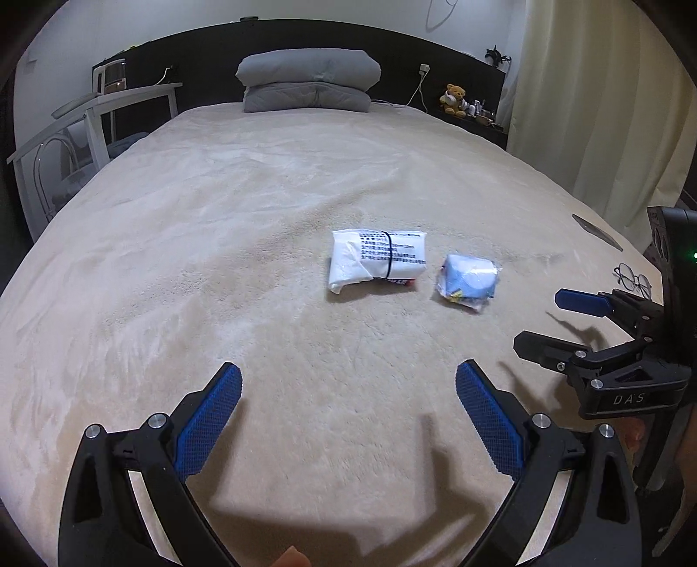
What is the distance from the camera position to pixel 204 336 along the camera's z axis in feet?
0.506

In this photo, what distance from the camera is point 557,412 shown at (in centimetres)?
13.4

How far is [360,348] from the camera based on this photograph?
16.9 cm

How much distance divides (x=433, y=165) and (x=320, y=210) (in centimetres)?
30.5

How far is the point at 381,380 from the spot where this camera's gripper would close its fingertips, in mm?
34

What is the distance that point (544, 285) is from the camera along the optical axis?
0.799 ft

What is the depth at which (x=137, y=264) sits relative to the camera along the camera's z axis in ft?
0.629

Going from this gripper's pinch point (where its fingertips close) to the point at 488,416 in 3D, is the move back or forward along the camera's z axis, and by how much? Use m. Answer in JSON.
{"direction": "back", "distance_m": 0.051}

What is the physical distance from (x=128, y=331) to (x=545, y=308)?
36.0 cm

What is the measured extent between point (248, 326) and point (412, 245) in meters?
0.132

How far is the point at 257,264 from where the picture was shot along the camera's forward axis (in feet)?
0.679

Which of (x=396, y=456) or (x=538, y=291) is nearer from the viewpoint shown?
(x=396, y=456)

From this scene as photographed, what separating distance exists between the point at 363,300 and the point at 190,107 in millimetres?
1771

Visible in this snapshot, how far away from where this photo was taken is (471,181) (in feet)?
1.423

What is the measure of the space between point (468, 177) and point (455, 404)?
1.479 ft

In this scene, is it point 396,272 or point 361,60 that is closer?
point 396,272

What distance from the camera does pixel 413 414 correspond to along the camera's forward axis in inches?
5.41

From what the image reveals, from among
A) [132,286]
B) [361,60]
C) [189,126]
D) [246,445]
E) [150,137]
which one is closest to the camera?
[246,445]

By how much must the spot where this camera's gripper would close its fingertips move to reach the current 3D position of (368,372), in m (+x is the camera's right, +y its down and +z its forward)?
(0.011, 0.013, 0.026)

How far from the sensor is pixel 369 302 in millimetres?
199

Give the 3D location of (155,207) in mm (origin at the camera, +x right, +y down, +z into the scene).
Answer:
(-249, -107, 265)

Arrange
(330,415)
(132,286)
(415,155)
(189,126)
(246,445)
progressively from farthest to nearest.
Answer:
(189,126), (415,155), (132,286), (330,415), (246,445)

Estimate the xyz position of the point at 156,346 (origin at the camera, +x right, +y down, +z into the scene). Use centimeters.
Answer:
(-12.7, 3.6, 14.0)

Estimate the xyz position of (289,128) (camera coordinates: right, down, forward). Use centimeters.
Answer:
(-16.4, -43.5, 61.1)

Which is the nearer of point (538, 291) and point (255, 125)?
point (538, 291)

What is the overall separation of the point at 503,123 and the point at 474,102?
0.926 ft

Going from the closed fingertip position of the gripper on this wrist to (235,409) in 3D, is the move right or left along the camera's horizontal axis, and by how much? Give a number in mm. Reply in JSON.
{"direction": "left", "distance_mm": 61}
